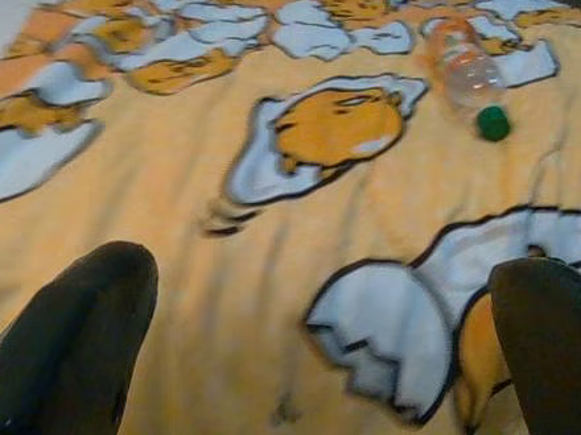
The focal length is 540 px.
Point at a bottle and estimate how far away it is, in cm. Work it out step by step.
Pixel: (469, 73)
Opposite edges: (445, 91), (498, 70)
Size in the image = sqrt((498 - 445)^2 + (91 - 70)^2) = 57 px
True size: about 5.3 cm
Depth = focal length * true size / size in the image = 540 * 5.3 / 57 = 50.2 cm
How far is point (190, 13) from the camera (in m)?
0.792
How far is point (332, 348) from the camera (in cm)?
35.2
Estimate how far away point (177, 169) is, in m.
0.413
